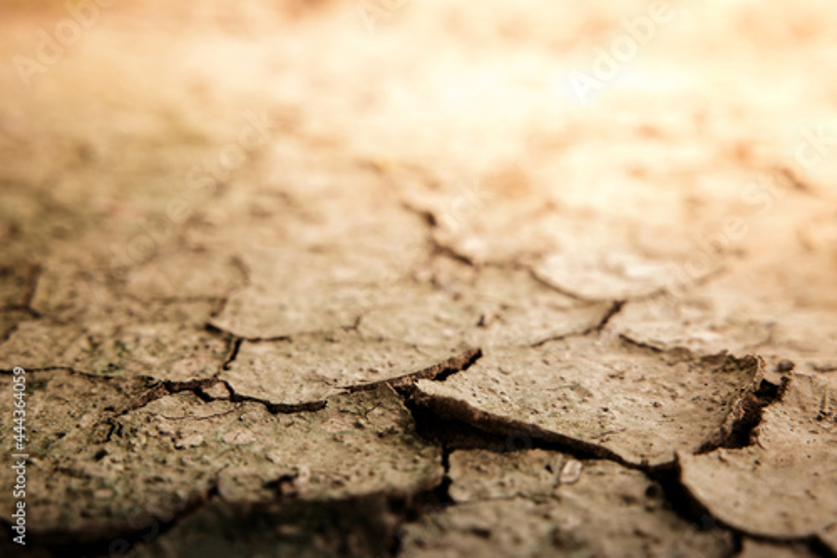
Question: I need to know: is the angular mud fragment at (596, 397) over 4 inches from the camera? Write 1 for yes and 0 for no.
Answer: 1

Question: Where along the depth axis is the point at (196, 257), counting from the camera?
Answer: 14.3 inches.

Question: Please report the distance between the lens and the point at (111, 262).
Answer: 14.2 inches.

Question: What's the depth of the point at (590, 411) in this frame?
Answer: 10.2 inches.

